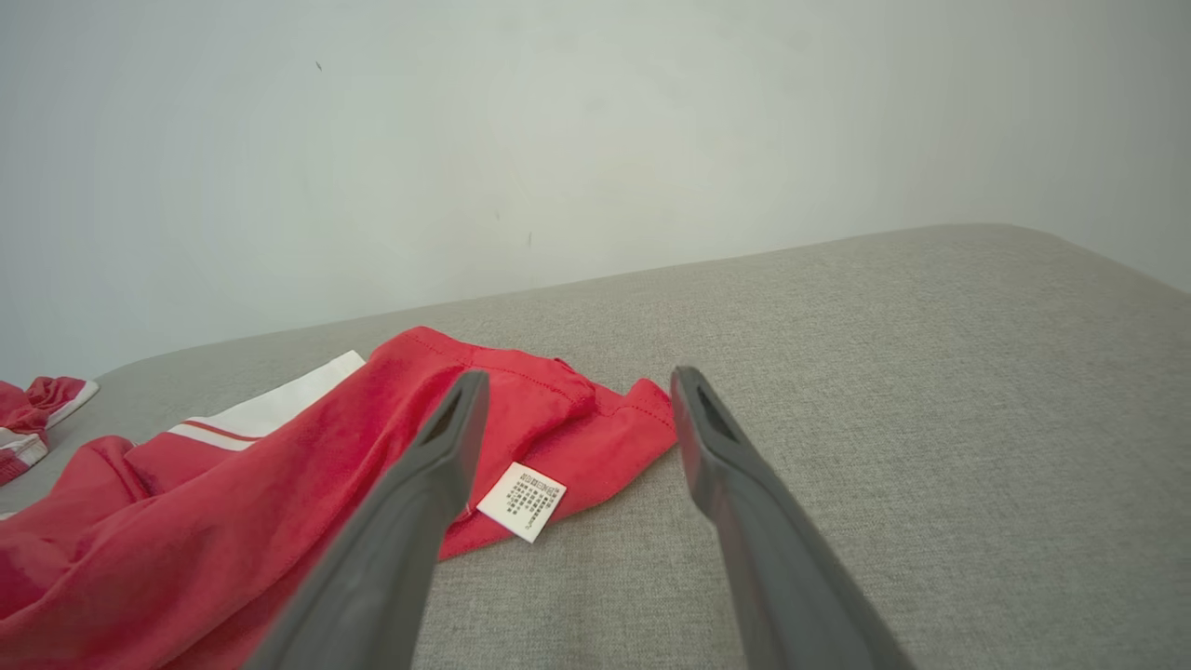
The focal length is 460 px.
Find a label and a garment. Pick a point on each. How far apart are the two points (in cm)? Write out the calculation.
Label: at (522, 500), depth ≈ 19.6 cm
Garment: at (185, 529), depth ≈ 17.2 cm
Difference in the image plane ≈ 12.9 cm
Depth difference = 19.6 - 17.2 = 2.4 cm
Distance = √(difference in the image plane² + depth difference²) = √(12.9² + 2.4²) = 13.1 cm
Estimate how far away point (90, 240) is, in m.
0.641
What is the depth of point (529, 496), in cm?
19.7
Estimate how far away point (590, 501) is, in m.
0.200
